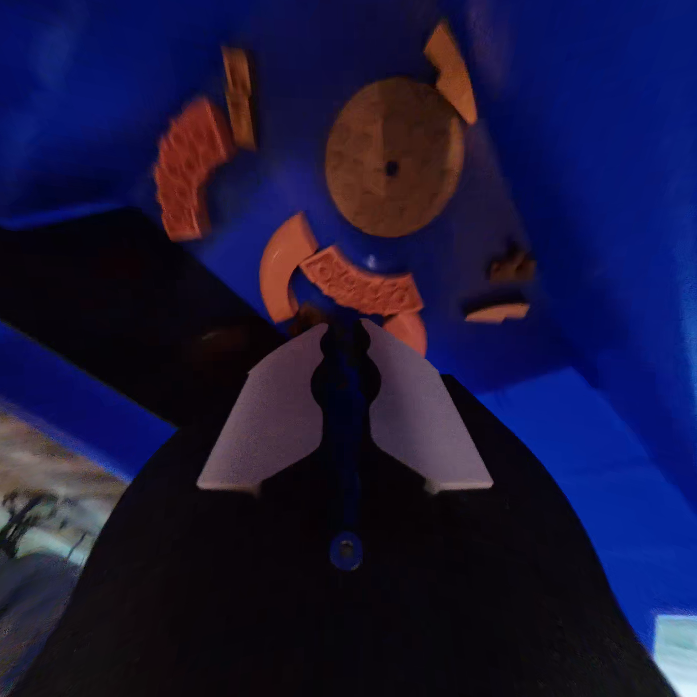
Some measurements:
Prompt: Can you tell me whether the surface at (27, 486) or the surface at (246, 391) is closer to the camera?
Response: Between the surface at (246, 391) and the surface at (27, 486), the nearer to the camera turns out to be the surface at (246, 391).

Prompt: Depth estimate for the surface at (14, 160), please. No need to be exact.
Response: From the viewpoint of this photo, the surface at (14, 160) is 8 centimetres away.

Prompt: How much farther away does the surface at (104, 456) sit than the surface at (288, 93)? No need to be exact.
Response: The difference in camera distance, the surface at (104, 456) minus the surface at (288, 93), is 9 centimetres.

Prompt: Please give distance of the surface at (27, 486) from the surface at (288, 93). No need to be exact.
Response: The Euclidean distance from the surface at (27, 486) to the surface at (288, 93) measures 405 centimetres.

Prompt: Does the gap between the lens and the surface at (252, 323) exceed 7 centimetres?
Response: Yep.

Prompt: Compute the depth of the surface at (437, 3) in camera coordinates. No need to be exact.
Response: The range from the camera to the surface at (437, 3) is 8 centimetres.

